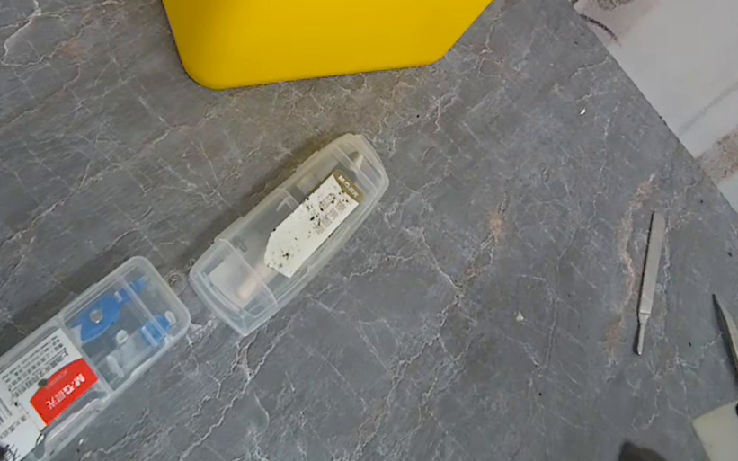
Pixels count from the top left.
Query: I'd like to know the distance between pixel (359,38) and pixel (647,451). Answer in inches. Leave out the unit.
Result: 11.5
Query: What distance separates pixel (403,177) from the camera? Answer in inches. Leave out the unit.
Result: 15.1
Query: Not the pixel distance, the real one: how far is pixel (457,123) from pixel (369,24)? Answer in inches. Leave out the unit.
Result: 4.4
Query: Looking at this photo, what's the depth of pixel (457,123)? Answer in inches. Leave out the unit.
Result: 16.8
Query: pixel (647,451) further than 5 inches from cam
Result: no
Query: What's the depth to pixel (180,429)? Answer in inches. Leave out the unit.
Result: 10.6
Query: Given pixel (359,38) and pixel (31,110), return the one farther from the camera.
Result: pixel (359,38)
